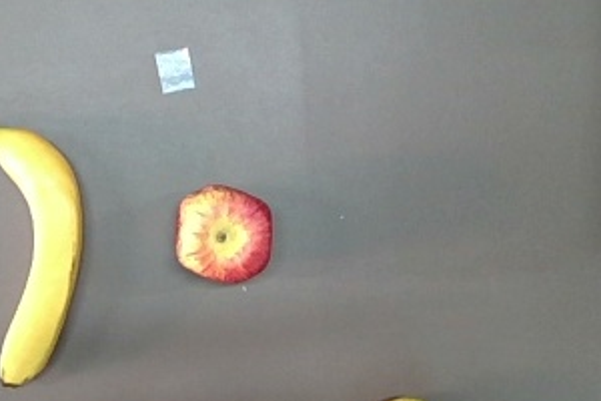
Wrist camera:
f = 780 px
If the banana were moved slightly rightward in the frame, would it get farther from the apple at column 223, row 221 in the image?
no
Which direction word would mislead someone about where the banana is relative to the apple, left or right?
right
